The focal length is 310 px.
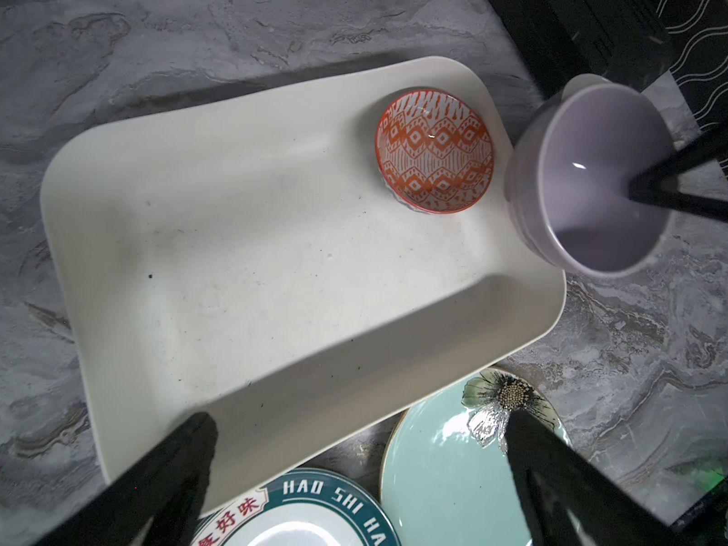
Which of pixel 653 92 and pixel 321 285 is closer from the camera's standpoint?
pixel 321 285

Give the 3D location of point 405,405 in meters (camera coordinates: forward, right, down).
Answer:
(0.229, 0.030, 0.090)

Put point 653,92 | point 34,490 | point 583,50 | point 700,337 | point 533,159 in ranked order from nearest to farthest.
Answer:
point 533,159 → point 34,490 → point 583,50 → point 700,337 → point 653,92

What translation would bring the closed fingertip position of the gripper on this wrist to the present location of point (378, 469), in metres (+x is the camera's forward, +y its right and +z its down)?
(0.196, 0.014, 0.123)

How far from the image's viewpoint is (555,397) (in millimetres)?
338

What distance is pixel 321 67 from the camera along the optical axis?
33.7cm

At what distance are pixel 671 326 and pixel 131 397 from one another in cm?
57.2

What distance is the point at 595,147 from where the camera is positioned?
22.9 centimetres

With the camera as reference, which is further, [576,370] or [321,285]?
[576,370]

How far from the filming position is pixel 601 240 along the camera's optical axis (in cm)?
23.8

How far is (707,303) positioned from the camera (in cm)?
40.0

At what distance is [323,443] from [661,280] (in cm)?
45.2

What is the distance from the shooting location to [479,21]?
0.393 metres

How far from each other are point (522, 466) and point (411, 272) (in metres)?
0.237

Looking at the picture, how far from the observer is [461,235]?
340 millimetres

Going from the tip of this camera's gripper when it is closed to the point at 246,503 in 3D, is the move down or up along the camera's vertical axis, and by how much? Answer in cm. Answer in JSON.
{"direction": "down", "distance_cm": 11.0}

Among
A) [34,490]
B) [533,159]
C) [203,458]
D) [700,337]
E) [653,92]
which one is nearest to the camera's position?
[203,458]

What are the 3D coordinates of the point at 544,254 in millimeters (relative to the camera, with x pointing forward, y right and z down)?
(211, 124, -13)

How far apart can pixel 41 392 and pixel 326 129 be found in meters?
0.325

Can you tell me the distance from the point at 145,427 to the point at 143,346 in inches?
2.49

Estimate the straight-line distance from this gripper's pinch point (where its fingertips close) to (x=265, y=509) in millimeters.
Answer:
198

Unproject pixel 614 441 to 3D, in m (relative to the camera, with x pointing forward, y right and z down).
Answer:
(0.344, 0.274, 0.171)

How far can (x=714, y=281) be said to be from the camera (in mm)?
407

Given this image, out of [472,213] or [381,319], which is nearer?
[381,319]

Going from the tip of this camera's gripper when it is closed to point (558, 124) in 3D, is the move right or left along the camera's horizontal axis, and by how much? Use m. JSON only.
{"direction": "right", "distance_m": 0.136}

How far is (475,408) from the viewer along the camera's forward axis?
1.024 feet

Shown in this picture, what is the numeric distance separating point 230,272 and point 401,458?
226 mm
